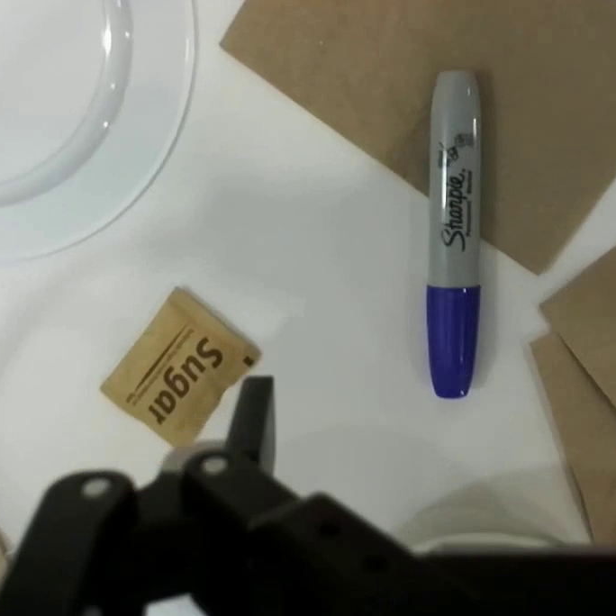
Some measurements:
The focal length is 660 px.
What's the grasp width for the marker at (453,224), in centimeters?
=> 2.1 centimeters
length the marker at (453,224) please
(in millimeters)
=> 137 millimeters
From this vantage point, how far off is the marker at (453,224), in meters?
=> 0.273 meters
